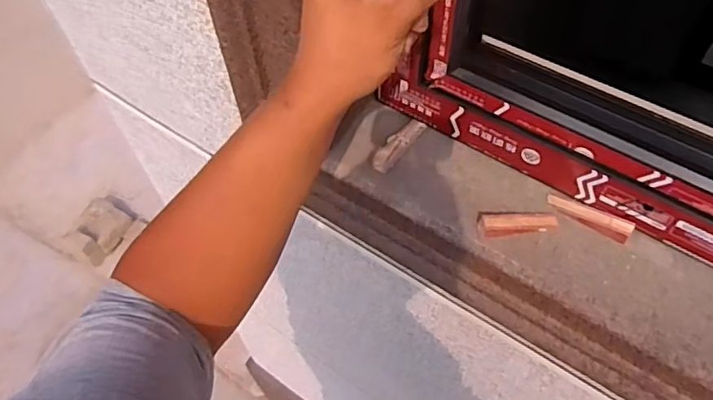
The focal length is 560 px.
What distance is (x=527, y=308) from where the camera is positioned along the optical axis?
659mm

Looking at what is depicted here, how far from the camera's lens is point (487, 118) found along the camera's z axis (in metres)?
0.64

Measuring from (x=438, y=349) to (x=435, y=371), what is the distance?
0.368ft

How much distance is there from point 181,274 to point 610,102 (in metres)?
0.48

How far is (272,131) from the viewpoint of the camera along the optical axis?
0.40m

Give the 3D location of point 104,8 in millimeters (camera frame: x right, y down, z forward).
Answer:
(-386, -294, 852)

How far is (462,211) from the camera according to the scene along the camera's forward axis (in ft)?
2.14

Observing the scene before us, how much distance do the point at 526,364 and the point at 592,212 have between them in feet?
1.09

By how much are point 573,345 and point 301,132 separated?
0.44m

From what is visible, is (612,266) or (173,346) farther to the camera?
(612,266)

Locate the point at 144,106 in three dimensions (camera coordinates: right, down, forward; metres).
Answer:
(-0.394, -0.175, 1.032)

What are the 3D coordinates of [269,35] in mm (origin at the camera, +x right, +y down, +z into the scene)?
(-91, -173, 584)

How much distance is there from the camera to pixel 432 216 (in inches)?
25.55

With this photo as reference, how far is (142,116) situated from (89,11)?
232mm

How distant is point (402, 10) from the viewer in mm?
366

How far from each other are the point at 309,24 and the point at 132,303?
23.9cm

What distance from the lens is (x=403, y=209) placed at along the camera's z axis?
2.131 feet

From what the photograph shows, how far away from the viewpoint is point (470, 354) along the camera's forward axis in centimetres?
97.1

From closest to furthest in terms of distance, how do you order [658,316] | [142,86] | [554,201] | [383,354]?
[658,316] < [554,201] < [142,86] < [383,354]

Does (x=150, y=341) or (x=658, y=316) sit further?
(x=658, y=316)

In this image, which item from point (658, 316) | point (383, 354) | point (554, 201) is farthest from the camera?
point (383, 354)

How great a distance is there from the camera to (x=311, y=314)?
1426mm
